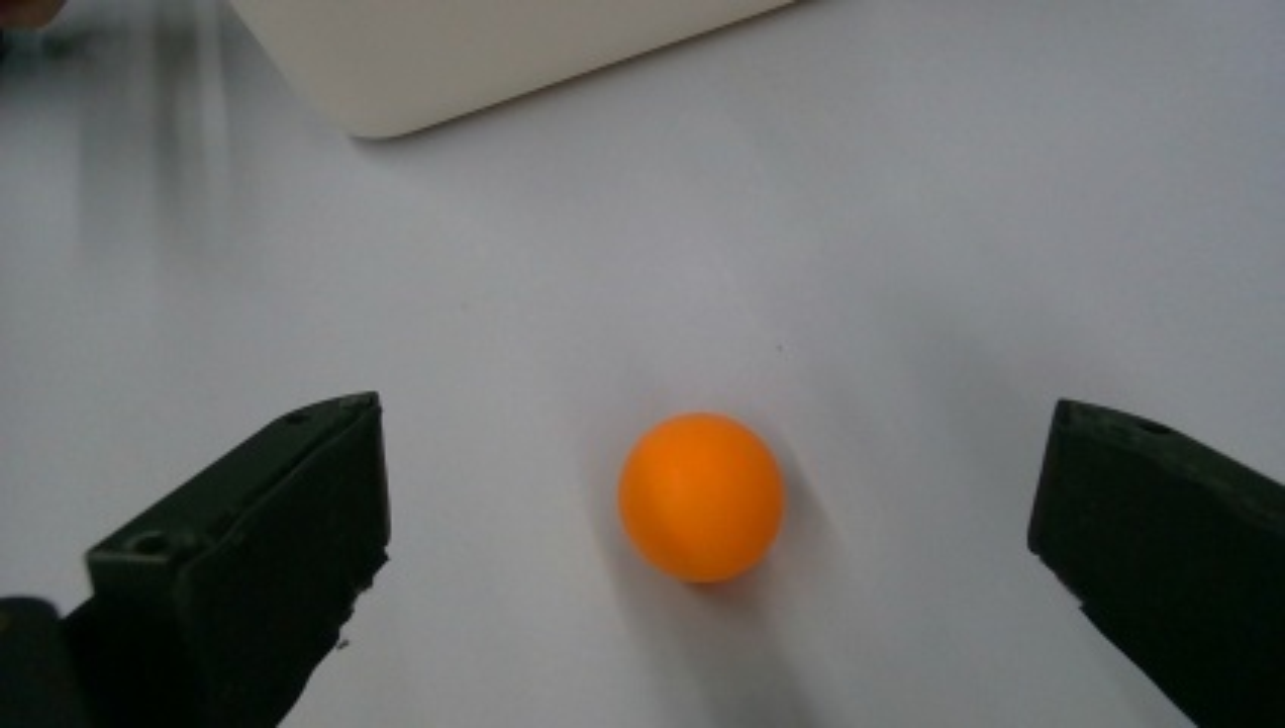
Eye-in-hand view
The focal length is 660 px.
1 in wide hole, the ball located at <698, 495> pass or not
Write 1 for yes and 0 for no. 0
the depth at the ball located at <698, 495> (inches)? 5.8
